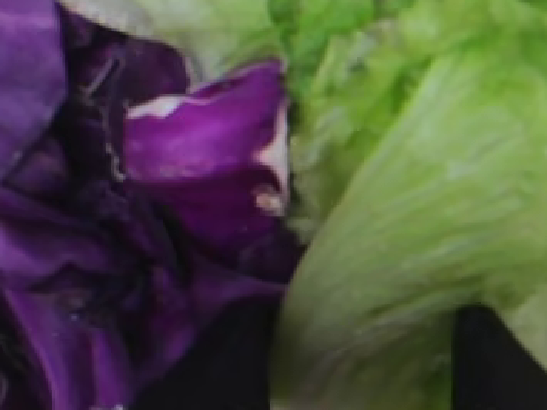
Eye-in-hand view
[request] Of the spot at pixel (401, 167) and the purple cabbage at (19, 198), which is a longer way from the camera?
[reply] The purple cabbage at (19, 198).
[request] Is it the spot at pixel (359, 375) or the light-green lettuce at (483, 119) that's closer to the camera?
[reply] The light-green lettuce at (483, 119).
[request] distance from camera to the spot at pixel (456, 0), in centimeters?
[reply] 9.9 centimeters.
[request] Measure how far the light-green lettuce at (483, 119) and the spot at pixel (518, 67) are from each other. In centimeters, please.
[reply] 0.8 centimeters.
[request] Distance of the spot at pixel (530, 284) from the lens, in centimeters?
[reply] 10.8 centimeters.
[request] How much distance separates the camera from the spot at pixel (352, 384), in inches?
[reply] 4.6 inches.
